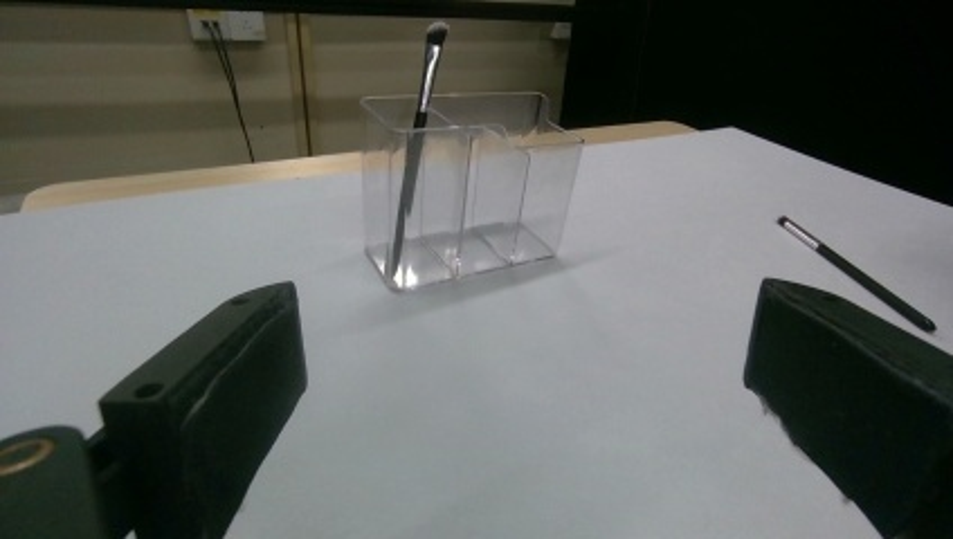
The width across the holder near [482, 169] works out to 13 centimeters.
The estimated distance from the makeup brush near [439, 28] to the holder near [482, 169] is 9 centimeters.
